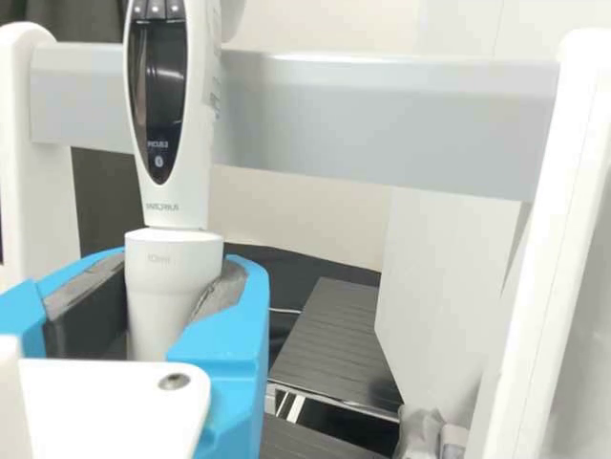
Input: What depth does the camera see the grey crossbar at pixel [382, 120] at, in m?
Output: About 0.170 m from the camera.
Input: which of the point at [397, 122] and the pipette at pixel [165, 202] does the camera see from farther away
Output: The point at [397, 122] is more distant.
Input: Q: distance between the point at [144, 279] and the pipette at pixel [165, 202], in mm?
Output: Somewhere around 21 mm.
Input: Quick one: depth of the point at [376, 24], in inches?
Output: Roughly 34.6 in.
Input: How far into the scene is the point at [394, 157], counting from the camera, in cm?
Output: About 17.2 cm from the camera.
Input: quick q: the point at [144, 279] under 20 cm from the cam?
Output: yes
